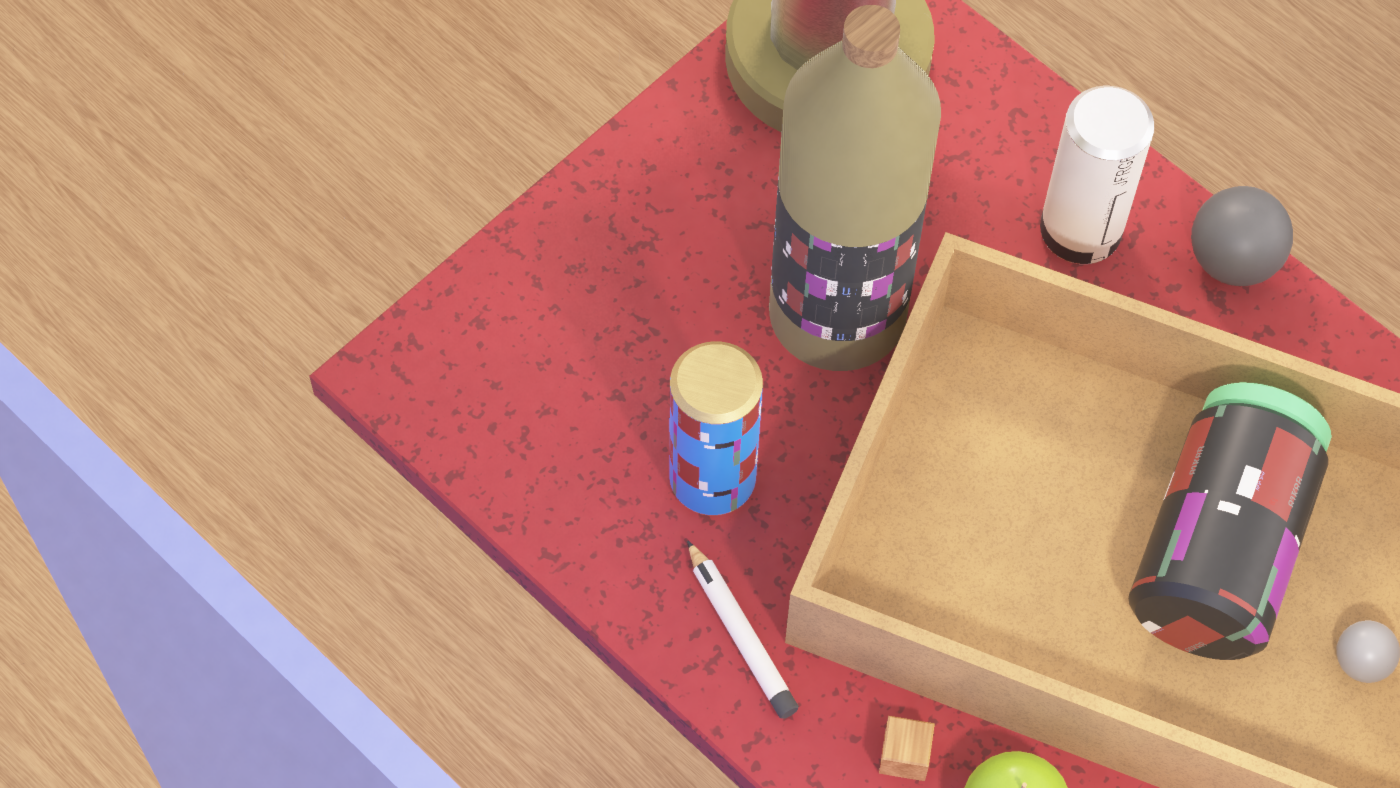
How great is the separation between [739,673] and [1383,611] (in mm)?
389

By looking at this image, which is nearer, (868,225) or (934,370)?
(868,225)

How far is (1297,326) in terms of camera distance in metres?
1.699

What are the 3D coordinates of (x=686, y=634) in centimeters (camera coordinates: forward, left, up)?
(159.8, 0.8, -14.4)

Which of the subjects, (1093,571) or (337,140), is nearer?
(1093,571)

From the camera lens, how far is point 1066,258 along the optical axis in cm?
171.1

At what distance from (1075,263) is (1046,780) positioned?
0.370 metres

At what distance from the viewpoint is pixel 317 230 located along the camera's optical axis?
275.8cm

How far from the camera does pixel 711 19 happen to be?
288.4 centimetres

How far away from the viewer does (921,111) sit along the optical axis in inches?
57.87

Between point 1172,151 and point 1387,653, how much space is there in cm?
132.3

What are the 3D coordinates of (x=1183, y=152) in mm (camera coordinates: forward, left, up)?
(2814, -509, 254)

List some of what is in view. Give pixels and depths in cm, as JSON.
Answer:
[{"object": "can", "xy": [714, 427], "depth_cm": 152.2}, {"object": "bottle", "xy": [851, 195], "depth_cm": 149.2}]

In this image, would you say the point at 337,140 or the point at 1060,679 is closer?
the point at 1060,679

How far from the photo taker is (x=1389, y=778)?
1559mm

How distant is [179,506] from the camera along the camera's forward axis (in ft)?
8.579

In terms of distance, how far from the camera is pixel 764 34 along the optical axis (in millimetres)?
1753

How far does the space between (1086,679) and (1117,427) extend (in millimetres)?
169
